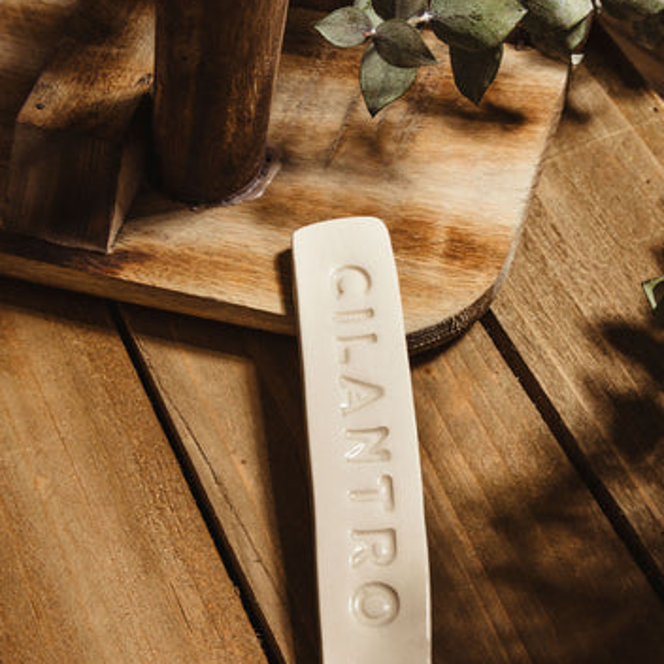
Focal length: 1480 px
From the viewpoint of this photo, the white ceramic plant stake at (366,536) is 0.297 m away.
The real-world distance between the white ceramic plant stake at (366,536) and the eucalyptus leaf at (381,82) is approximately 0.104 m.
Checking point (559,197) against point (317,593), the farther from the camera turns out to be point (559,197).
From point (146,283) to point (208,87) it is 0.044 m.
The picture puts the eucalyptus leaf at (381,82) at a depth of 0.327 m.
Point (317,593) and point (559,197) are 0.122 m apart.
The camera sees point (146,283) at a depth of 0.323 m.
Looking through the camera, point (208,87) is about 0.310 m away.
